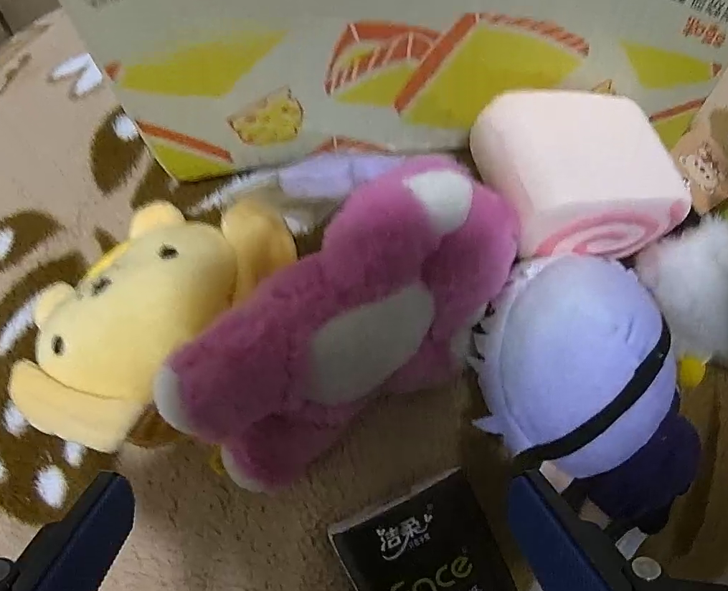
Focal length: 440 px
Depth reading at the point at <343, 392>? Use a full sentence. From where the picture was taken, the point at <343, 392> is about 12.0 centimetres away.
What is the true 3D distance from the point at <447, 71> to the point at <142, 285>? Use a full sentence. A string stretched from the point at <447, 71> to the point at <142, 285> would measure 12.5 centimetres.
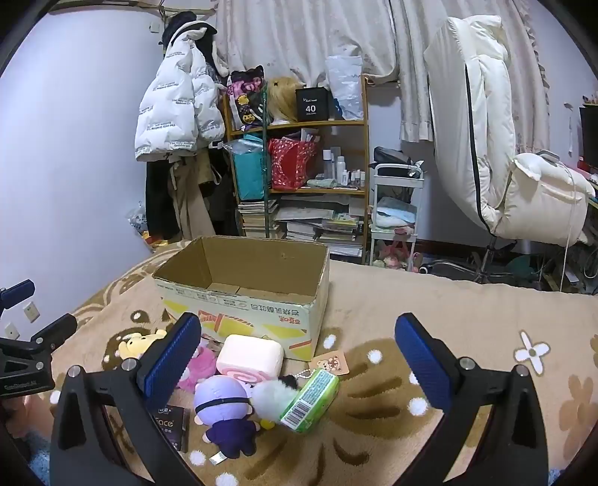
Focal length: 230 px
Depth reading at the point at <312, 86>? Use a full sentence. From where the picture was taken, the point at <312, 86> is about 92.6 centimetres away.
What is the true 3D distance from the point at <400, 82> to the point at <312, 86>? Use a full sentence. A string stretched from the point at <400, 82> to the point at <312, 86> would measure 44.0 centimetres.
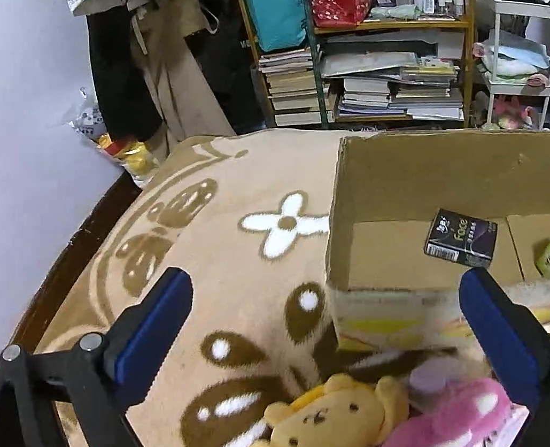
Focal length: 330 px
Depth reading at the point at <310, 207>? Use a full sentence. From where the picture was taken, the point at <310, 207> is about 37.2 centimetres away.
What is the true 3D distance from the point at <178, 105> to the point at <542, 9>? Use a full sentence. A string stretched from the point at <178, 105> to the point at <542, 9> would measure 111.8 centimetres.
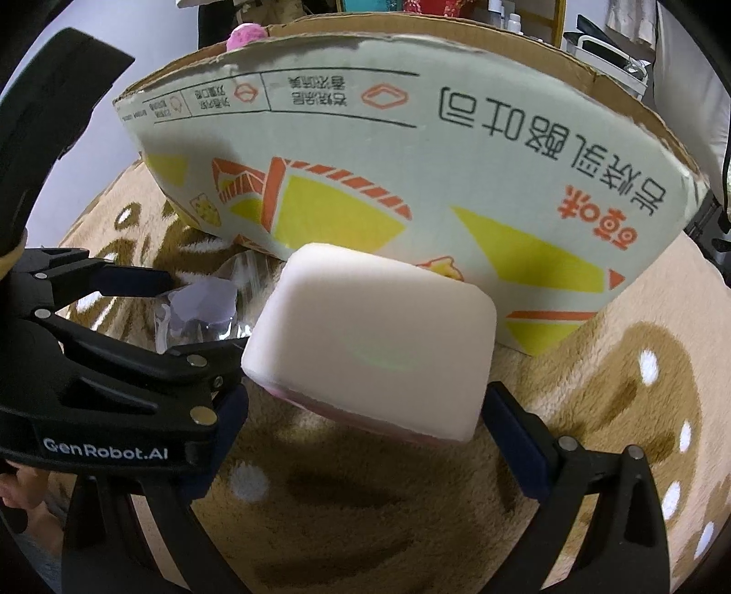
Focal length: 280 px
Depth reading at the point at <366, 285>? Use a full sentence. From where the picture was taken, the point at <366, 285> is about 8.7 centimetres away.
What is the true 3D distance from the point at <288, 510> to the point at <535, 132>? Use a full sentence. A string stretched from the point at <288, 510> to the point at <535, 132> would measure 15.1 centimetres.
